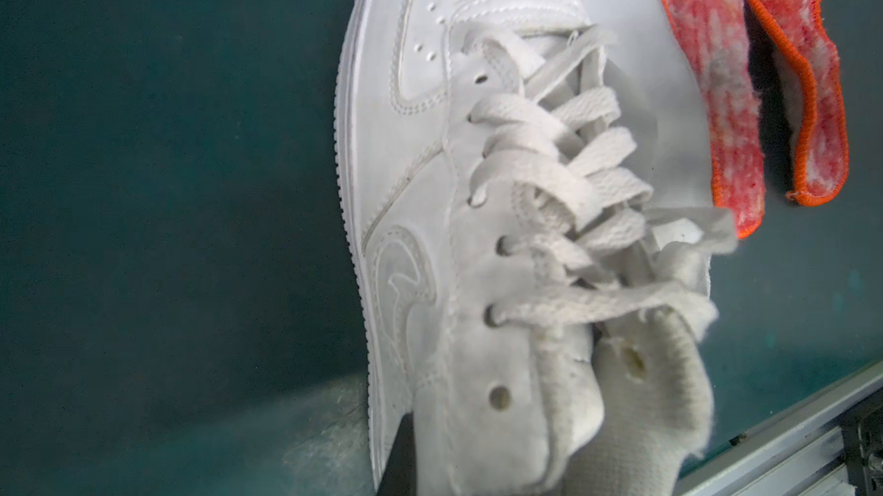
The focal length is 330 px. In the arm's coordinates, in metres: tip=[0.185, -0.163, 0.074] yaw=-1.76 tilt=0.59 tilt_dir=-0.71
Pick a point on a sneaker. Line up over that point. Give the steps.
Sneaker: pixel (512, 261)
Going straight down, the gripper lands at: (386, 371)
Error right in the picture ≈ 0.009 m
Error up in the picture ≈ 0.048 m
Picture right, in the arm's axes = (cos(yaw), sin(yaw)) = (cos(-1.76), sin(-1.76)) = (-0.188, -0.982)
Picture up, in the arm's axes = (-sin(yaw), cos(yaw)) = (0.982, -0.188)
Move = error right × picture right + error up × picture up = 0.009 × (-0.188, -0.982) + 0.048 × (0.982, -0.188) = (0.045, -0.018) m
New position = tip + move = (0.185, -0.163) + (0.045, -0.018) = (0.230, -0.181) m
Length of the move = √(0.045² + (-0.018)²) = 0.048 m
Lined up before moving (within 0.02 m)? 0.048 ≥ 0.02, so no
